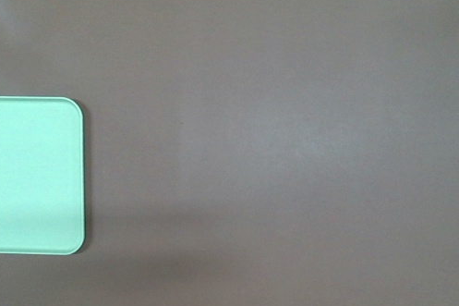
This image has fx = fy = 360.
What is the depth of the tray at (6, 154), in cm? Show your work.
True size ~ 26.5 cm
Opposite edges: (6, 97), (6, 252)
Size in pixels = 252 - 97 = 155 px
Depth = focal length * true size / size in pixels = 360 * 26.5 / 155 = 61.5 cm
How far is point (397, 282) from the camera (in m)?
0.608
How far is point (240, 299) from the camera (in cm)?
61.7
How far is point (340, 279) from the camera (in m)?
0.610
